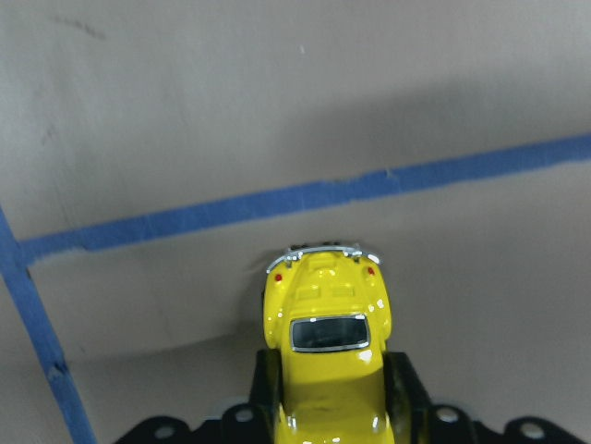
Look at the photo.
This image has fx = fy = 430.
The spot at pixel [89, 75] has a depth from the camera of 5.6 in.
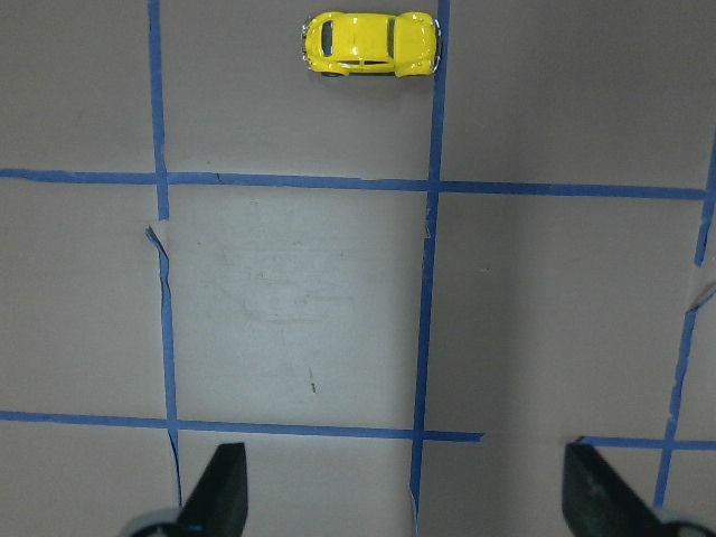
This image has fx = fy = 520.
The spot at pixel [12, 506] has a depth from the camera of 21.2 in.
